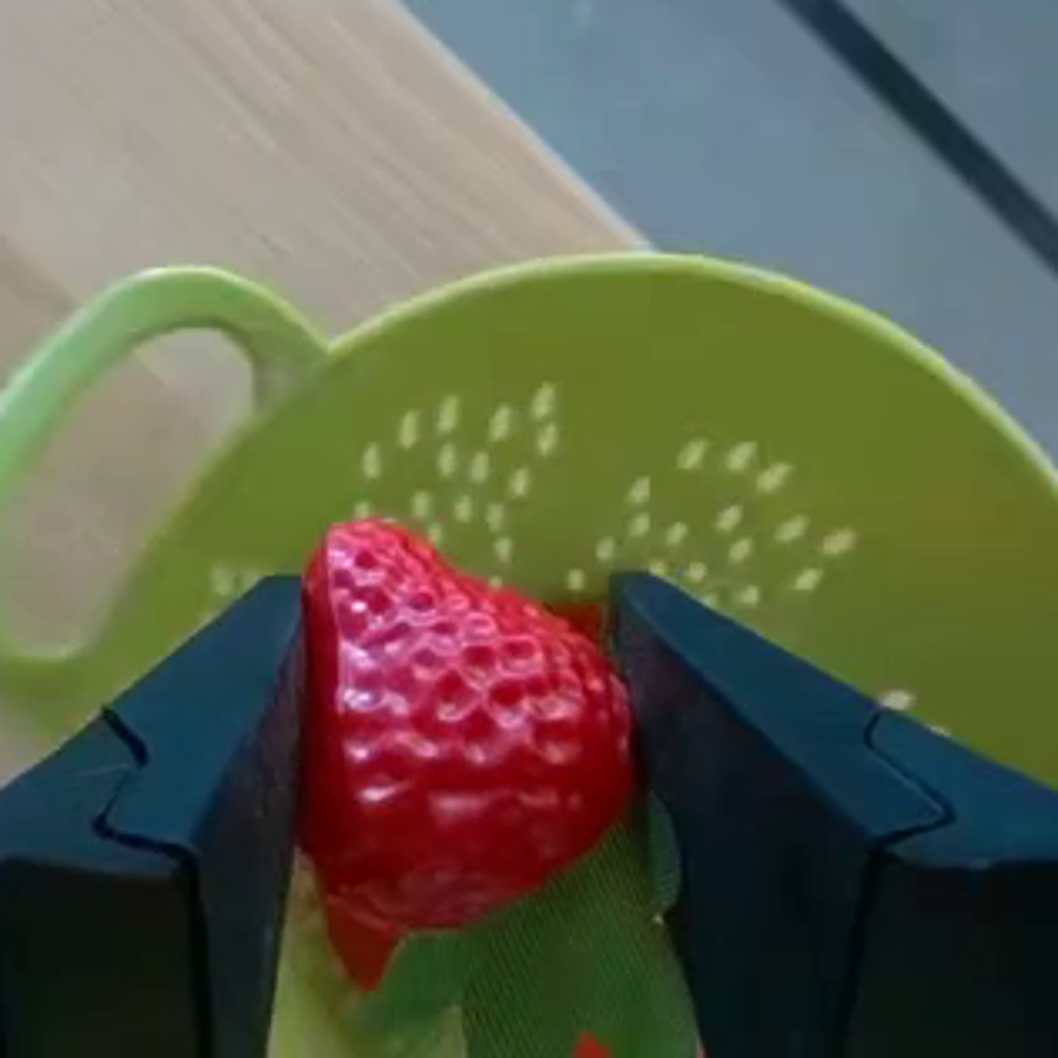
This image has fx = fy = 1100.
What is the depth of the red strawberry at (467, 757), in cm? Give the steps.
Physical size ≈ 3.0 cm
Endpoints: (467, 577), (467, 922)
Apparent size = 922 − 577 = 345 px
Distance from the camera = focal length × physical size / apparent size = 1100 × 3.0 / 345 = 9.6 cm
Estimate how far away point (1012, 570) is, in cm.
15.7
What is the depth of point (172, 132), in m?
0.198
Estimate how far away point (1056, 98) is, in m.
1.636
